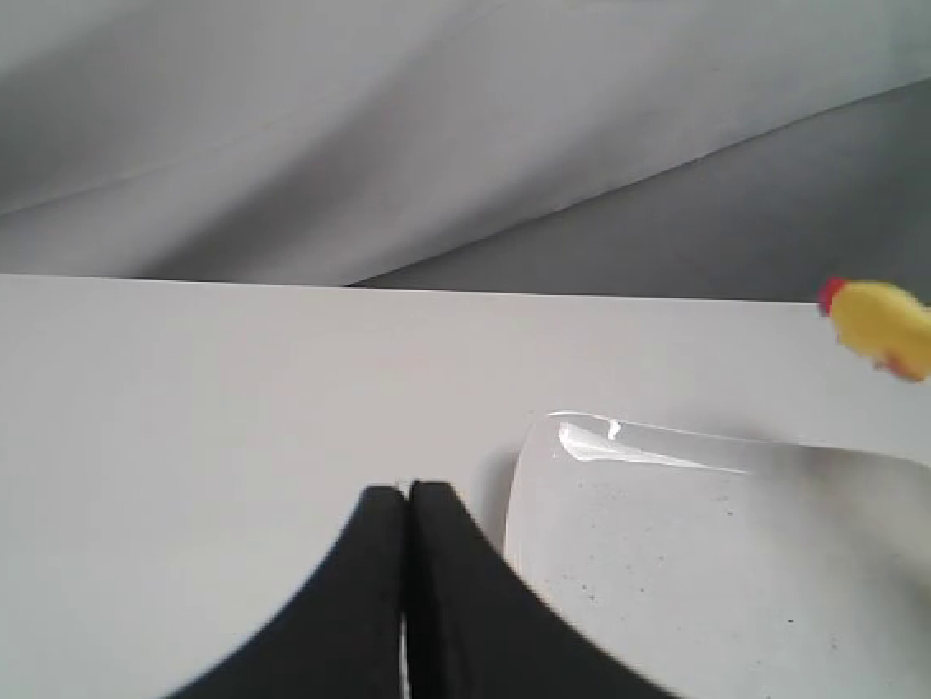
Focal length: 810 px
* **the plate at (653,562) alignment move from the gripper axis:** right: 11 cm, then down: 15 cm
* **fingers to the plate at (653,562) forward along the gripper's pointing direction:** 21 cm
